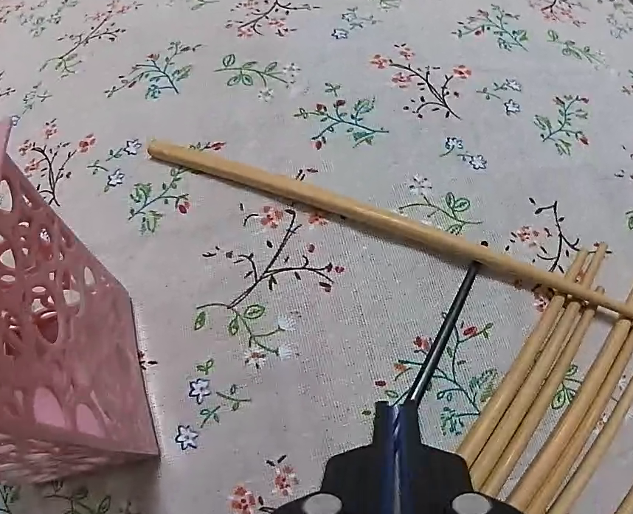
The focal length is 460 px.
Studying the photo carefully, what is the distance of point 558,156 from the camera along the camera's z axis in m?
0.20

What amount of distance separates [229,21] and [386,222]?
0.544 feet

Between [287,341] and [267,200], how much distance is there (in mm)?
61

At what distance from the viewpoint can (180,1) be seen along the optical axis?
0.843 ft

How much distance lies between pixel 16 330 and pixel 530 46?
0.935ft

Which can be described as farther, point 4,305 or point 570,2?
point 570,2

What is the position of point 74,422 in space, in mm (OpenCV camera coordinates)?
(-65, 40, 101)

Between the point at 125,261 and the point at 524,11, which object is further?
the point at 524,11

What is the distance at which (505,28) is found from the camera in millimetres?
241

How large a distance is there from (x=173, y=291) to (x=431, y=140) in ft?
0.43

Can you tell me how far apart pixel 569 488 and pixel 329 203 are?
14.7 centimetres

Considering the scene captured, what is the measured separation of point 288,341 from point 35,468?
0.335 ft

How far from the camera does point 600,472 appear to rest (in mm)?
134

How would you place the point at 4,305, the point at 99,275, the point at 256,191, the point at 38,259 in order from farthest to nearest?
the point at 256,191
the point at 99,275
the point at 38,259
the point at 4,305

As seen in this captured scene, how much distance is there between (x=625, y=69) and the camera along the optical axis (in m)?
0.23

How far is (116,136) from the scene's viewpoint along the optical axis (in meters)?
0.21

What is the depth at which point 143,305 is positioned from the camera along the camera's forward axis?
17.4 centimetres

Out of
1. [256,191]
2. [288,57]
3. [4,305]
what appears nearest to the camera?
[4,305]

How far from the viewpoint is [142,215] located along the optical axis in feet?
0.63

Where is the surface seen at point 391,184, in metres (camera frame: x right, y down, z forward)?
(0.032, -0.031, 0.193)

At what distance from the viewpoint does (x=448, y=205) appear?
0.19 m

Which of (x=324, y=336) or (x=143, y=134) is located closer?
(x=324, y=336)

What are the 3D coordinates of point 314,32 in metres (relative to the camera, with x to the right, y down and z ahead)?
(-0.005, -0.127, 0.237)
